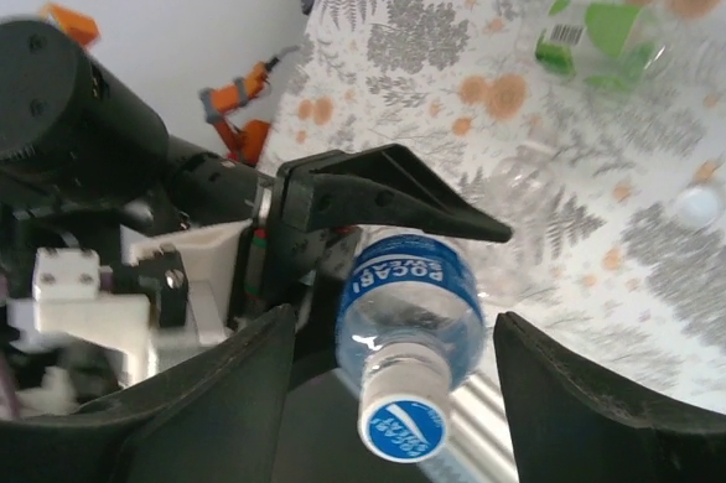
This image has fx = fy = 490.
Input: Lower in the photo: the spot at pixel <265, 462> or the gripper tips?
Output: the spot at pixel <265, 462>
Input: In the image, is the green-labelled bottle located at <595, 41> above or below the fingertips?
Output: above
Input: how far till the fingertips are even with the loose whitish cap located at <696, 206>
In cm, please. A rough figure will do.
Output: 19 cm
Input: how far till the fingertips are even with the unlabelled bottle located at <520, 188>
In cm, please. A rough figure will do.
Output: 28 cm
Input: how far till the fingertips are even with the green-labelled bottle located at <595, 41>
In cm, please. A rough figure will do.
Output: 29 cm
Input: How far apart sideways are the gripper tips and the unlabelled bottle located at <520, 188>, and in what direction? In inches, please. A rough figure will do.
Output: 5 in to the right
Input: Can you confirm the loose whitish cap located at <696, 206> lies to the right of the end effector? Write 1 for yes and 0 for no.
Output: 1
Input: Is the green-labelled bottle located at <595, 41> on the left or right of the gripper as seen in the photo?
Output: right
